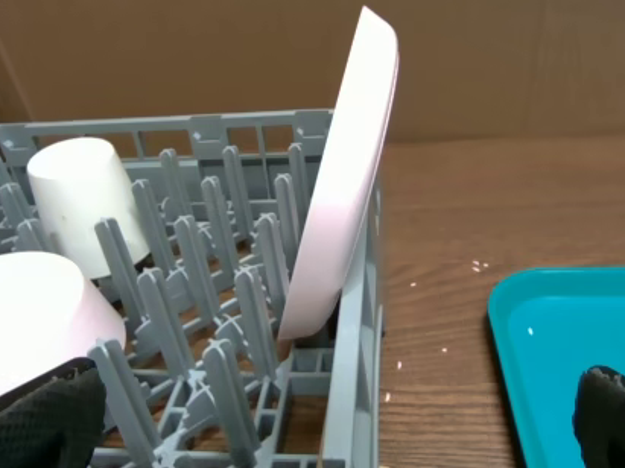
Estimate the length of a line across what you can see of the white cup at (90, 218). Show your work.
Real span ≈ 10.4 cm
Edges: (68, 139), (106, 275)
Span in pixels = sqrt((106 - 68)^2 + (275 - 139)^2) = 141 px
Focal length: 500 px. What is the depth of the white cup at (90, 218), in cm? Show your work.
Distance = focal length * real span / span in pixels = 500 * 10.4 / 141 = 36.9 cm
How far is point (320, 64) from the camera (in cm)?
57.2
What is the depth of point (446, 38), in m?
0.549
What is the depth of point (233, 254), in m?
0.373
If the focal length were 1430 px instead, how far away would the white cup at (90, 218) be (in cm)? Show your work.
Distance = focal length * real span / span in pixels = 1430 * 10.4 / 141 = 105.5 cm
